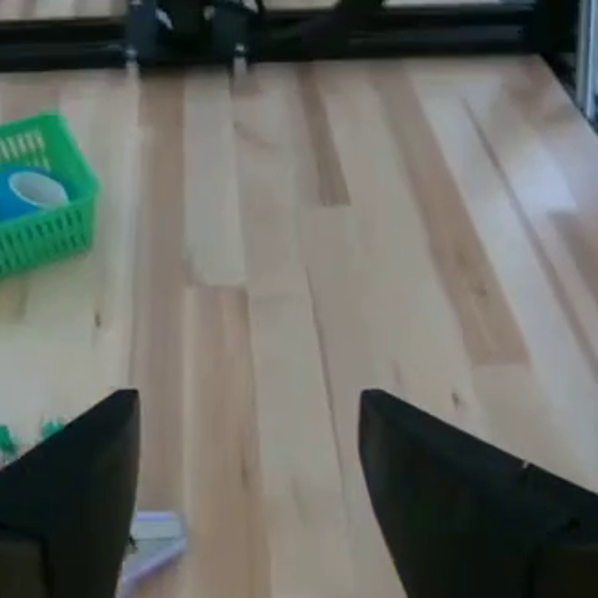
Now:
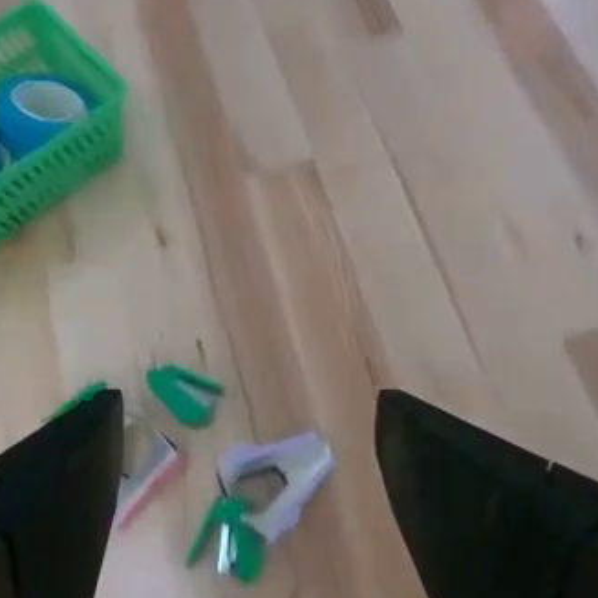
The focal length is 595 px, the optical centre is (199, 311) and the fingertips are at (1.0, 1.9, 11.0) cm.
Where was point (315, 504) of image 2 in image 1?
[159, 579]
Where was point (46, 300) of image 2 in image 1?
out of view
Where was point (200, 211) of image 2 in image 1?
[138, 306]
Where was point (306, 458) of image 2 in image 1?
[161, 532]
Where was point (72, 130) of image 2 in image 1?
[47, 212]
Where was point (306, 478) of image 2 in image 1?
[155, 550]
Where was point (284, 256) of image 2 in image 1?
[197, 358]
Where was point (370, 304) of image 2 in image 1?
[259, 412]
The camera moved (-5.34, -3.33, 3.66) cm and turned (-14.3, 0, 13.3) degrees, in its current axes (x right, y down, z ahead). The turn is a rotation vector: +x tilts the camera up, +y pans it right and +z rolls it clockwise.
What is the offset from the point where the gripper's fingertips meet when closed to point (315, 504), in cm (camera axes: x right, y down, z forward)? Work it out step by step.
Same point in image 1: (159, 579)
Lens distortion: small
Corrected for the turn = (159, 579) rotated by (14.3, 0, -13.3) degrees = (204, 418)
Shift in x = 204 - 315 = -111 px
Pixels from centre = 204 - 199 = 5 px
Depth = (focal length · move right - pixels from centre · move ahead) / shift = (595 · (-5.34) - 5 · 3.66) / (-111) = (-3177.3 - 18.3) / (-111) = -3195.6 / (-111) = 28.8 cm
Right of the camera = (x - centre x) · depth / focal length = (315 - 199) · 28.8 / 595 = 5.6 cm
Down from the camera = (y - centre y) · depth / focal length = (504 - 311) · 28.8 / 595 = 9.3 cm
Offset = (right, down, depth) - fingertips = (5.6, 9.3, 28.8) - (1.0, 1.9, 11.0) = (4.6, 7.4, 17.8) cm
Between the fingers? no
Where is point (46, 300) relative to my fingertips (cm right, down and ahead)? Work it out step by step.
Same point in image 1: out of view, so can't triangulate
Depth by eye ≈ 35.3 cm
Right of the camera = (x - centre x) · depth / focal length = (46 - 199) · 35.3 / 595 = -9.1 cm
Down from the camera = (y - centre y) · depth / focal length = (300 - 311) · 35.3 / 595 = -0.7 cm
Offset = (right, down, depth) - fingertips = (-9.1, -0.7, 35.3) - (1.0, 1.9, 11.0) = (-10.1, -2.6, 24.3) cm
Between the fingers? no
